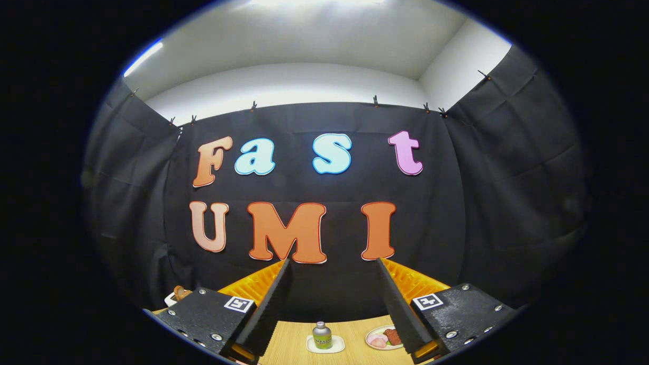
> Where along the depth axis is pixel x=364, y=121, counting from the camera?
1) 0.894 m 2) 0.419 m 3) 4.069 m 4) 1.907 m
1
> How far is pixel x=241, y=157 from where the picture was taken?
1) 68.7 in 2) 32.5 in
2
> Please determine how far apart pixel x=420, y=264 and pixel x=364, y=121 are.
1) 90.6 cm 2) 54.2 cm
1
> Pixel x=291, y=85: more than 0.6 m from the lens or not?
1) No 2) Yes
2
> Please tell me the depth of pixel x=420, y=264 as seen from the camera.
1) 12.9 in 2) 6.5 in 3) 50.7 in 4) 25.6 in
4
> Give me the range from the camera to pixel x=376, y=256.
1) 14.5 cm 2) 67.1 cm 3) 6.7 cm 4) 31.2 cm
2
